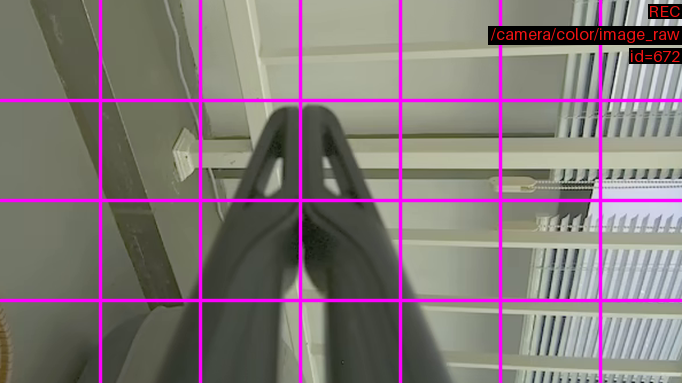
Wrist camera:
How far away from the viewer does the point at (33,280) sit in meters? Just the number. 0.727
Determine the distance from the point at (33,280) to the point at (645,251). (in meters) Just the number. 1.058
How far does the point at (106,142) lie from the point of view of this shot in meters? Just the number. 0.829
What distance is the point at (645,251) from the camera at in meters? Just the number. 1.144
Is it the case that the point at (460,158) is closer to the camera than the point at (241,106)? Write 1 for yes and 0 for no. 1
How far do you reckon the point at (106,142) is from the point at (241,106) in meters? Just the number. 0.410
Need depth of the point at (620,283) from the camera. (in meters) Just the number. 1.201
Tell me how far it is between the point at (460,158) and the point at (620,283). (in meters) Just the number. 0.471
